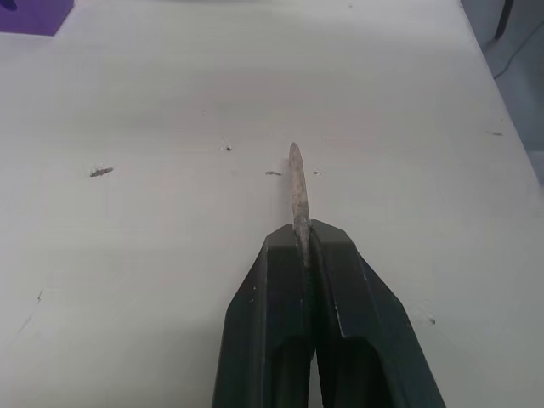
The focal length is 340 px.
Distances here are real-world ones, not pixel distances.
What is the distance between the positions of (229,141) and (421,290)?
0.08m

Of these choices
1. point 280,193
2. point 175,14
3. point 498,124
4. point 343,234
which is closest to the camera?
point 343,234

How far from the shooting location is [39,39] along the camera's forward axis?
6.30 inches

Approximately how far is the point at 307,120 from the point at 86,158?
8.5 cm

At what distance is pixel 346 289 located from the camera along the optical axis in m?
0.07

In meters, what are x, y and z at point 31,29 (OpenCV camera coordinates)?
(-0.117, -0.083, 0.160)

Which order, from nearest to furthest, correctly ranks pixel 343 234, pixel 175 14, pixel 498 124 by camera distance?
pixel 343 234 → pixel 498 124 → pixel 175 14

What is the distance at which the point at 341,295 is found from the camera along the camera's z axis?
6.5 cm

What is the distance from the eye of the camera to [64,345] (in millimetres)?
88

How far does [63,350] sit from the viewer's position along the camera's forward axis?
88mm

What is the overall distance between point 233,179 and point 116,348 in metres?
0.06

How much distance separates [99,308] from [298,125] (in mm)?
95

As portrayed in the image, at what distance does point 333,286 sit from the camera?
0.217 feet

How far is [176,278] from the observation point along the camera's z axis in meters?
0.10

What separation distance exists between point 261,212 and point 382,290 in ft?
0.17

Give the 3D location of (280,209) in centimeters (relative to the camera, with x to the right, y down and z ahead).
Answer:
(0.3, 0.3, 11.2)

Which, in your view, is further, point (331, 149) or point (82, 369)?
point (331, 149)

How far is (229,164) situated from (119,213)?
0.134ft

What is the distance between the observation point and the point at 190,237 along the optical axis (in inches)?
4.17

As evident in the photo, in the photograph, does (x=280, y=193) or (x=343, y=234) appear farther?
(x=280, y=193)

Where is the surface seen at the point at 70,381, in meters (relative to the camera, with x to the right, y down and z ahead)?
(-0.052, 0.046, 0.084)

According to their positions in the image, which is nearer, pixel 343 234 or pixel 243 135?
pixel 343 234

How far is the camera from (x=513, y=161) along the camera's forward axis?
0.433 ft
